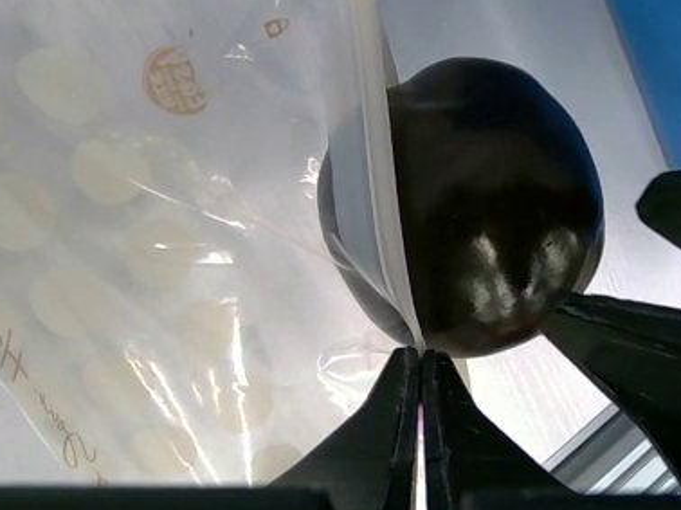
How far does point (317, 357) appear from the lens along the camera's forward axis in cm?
24.4

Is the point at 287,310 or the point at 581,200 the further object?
the point at 287,310

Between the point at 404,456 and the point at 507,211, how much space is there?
2.43 inches

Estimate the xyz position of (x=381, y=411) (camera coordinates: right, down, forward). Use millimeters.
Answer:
(6, 24, 107)

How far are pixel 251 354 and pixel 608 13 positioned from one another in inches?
6.94

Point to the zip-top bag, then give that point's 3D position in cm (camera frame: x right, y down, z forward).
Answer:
(92,236), at (-6.7, -0.5, 20.3)

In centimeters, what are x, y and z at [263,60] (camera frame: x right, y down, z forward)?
(-2.1, -5.4, 20.0)

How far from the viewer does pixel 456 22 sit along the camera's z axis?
227 mm

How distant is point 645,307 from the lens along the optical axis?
11.8cm

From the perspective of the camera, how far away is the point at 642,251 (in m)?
0.305

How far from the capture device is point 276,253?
0.729 feet

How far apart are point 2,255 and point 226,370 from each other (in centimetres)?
7.3

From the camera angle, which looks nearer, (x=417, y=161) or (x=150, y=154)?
(x=417, y=161)

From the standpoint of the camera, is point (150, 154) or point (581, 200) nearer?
point (581, 200)

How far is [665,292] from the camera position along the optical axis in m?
0.323

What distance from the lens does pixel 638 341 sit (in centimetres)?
11.3

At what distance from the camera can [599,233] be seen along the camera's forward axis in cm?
14.9
